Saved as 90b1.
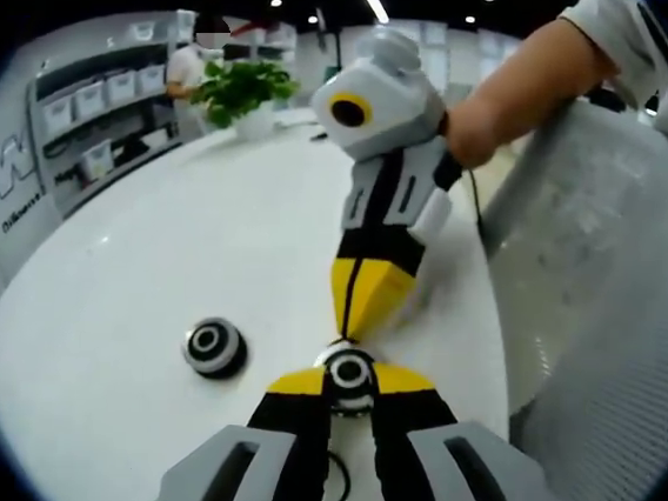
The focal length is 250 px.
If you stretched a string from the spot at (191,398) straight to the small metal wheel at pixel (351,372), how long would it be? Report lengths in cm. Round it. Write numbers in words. eleven centimetres
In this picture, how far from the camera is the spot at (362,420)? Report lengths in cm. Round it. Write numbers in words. eleven centimetres
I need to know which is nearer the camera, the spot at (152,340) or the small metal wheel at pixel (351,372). the small metal wheel at pixel (351,372)
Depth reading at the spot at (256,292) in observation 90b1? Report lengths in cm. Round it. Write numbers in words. twenty centimetres
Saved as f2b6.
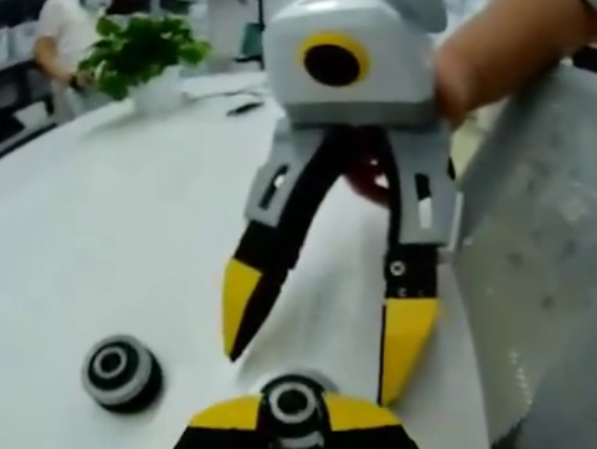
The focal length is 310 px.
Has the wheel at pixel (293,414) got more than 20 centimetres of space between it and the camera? no
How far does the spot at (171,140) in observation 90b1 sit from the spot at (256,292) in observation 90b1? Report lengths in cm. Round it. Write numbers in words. two hundred sixty centimetres
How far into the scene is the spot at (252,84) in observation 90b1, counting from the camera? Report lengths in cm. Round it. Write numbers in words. sixty-one centimetres
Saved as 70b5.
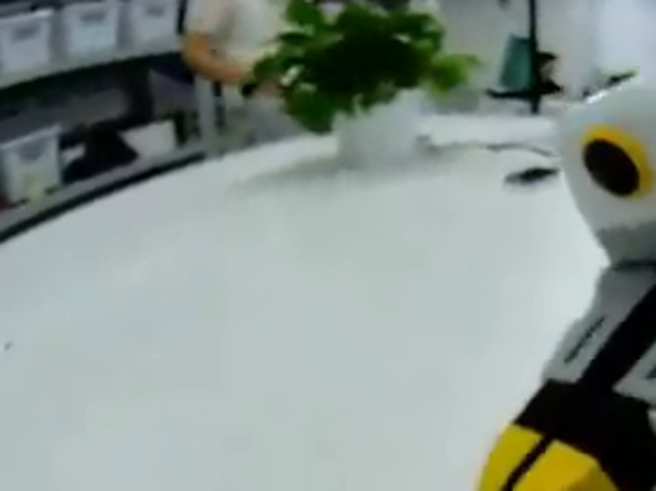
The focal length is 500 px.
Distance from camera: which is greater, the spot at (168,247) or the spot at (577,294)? the spot at (168,247)
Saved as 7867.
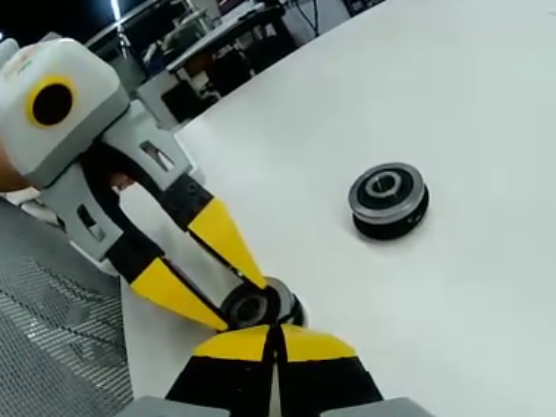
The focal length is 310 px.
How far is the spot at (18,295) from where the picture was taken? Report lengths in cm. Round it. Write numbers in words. sixteen centimetres
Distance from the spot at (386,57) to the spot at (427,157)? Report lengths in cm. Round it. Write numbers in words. twenty-one centimetres
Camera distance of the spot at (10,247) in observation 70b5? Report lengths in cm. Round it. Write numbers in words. eighty centimetres
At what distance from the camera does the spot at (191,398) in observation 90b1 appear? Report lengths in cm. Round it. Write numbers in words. twelve centimetres
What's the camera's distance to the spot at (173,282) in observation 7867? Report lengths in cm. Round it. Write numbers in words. thirteen centimetres
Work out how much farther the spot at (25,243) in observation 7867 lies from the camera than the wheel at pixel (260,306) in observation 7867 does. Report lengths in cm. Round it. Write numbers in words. seven centimetres
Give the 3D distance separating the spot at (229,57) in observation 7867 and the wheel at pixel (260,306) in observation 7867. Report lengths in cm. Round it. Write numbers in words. three hundred fifty-five centimetres
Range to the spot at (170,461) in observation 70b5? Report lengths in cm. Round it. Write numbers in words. twenty centimetres
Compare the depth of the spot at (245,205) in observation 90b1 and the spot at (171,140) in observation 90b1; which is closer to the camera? the spot at (245,205) in observation 90b1
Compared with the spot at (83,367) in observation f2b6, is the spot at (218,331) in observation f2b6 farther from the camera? yes
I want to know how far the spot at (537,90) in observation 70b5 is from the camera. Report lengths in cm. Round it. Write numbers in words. one hundred ninety-one centimetres
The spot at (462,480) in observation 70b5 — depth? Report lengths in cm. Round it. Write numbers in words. seventeen centimetres
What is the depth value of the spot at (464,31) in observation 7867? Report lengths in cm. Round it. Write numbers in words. twenty-nine centimetres
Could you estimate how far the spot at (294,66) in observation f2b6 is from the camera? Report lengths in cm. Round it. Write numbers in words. twelve centimetres
